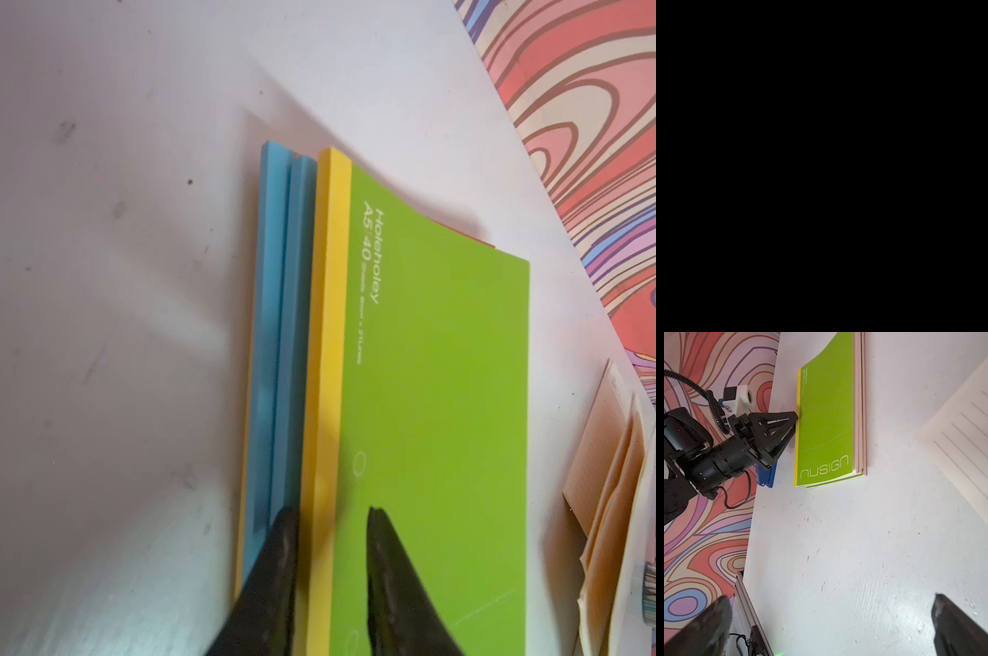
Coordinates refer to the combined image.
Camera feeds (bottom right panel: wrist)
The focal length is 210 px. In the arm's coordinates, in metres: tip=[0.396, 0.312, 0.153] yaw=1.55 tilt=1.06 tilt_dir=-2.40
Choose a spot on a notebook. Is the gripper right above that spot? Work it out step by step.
Notebook: pixel (825, 426)
Where the gripper would land: (958, 576)
Offset right in the image: about -0.154 m
Offset up in the image: about 0.186 m
Image right, in the arm's axes = (cos(yaw), sin(yaw)) = (cos(1.55), sin(1.55)) = (0.021, 1.000)
Image up, in the arm's axes = (-sin(yaw), cos(yaw)) = (-1.000, 0.021)
Move = offset right * image right + offset up * image up = -0.154 * (0.021, 1.000) + 0.186 * (-1.000, 0.021) = (-0.189, -0.150) m
Target = tip + move = (0.396, 0.312) + (-0.189, -0.150) = (0.207, 0.162) m
Length of the move = sqrt((-0.189)^2 + (-0.150)^2) = 0.241 m
Lined up (within 0.02 m)? 0.241 >= 0.02, so no
